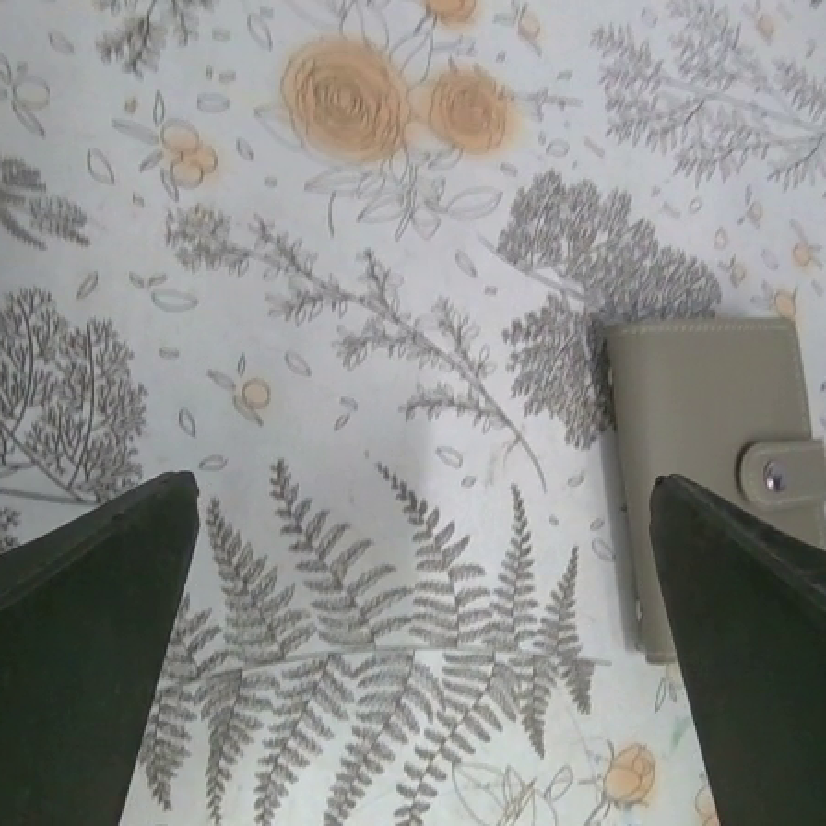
> How much do the fingers need to go left or right to get in line with the grey card holder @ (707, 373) (centimeters)?
Right: 8.9 cm
> tcp to the grey card holder along the approach axis, how far
(in centimeters)
~8.7 cm
